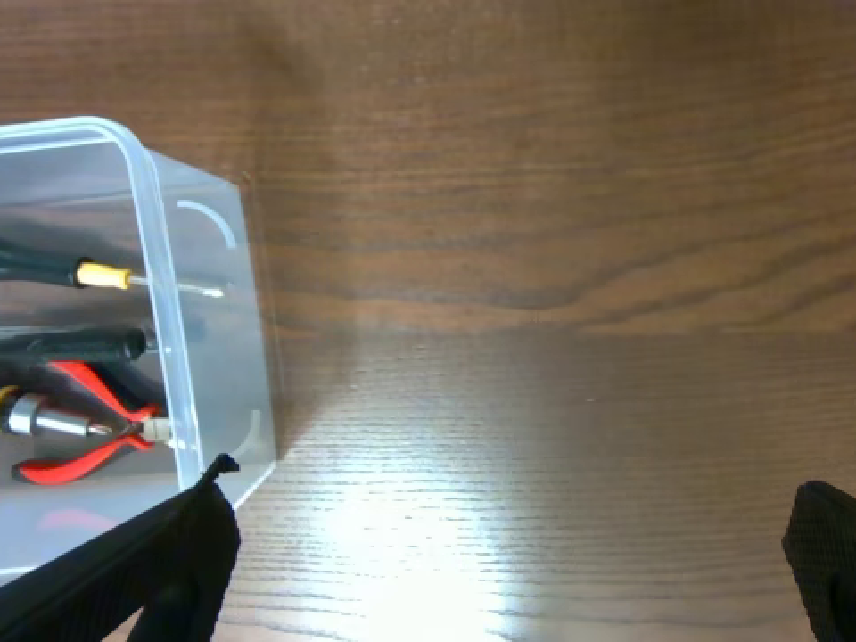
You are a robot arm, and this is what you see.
| camera-to-red pliers @ (x=148, y=428) distance | 315 millimeters |
| range to the container @ (x=54, y=184) | 313 millimeters |
| the container @ (x=54, y=184) vertical misalignment, end effector frame | 8 millimeters up |
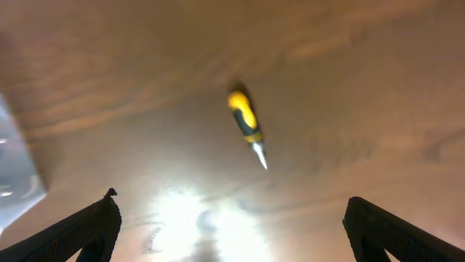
| camera-to-yellow-and-black screwdriver @ (x=237, y=99) distance | 320 millimeters |
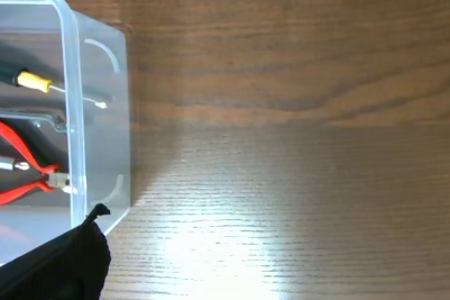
| camera-to-container @ (x=20, y=24) distance | 314 millimeters |
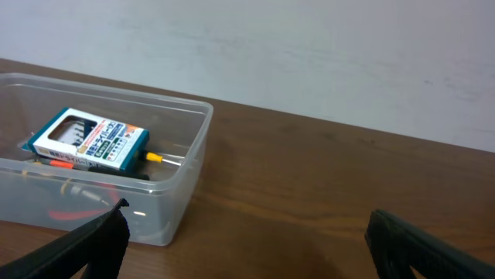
| camera-to-container @ (x=47, y=192) distance | 237 millimeters |
